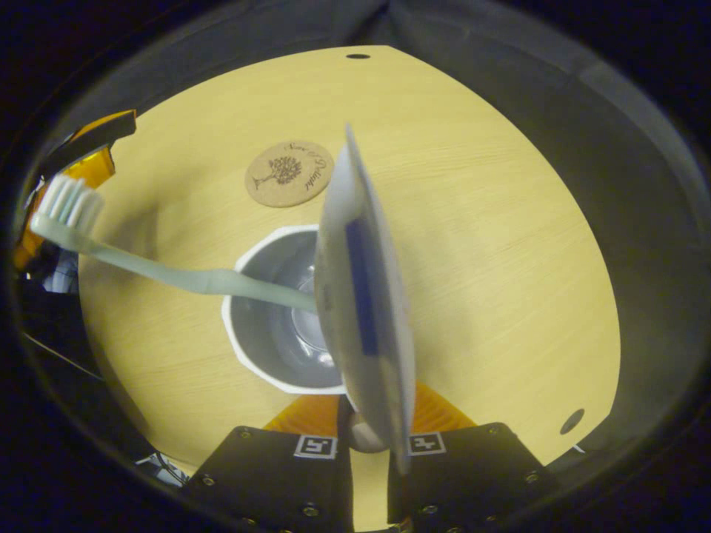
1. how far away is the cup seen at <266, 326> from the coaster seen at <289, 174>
roughly 17.8 centimeters
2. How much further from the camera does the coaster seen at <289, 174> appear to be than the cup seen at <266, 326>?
roughly 9.4 centimeters
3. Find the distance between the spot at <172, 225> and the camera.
roughly 21.5 centimeters
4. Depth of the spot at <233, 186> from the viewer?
roughly 22.5 centimeters
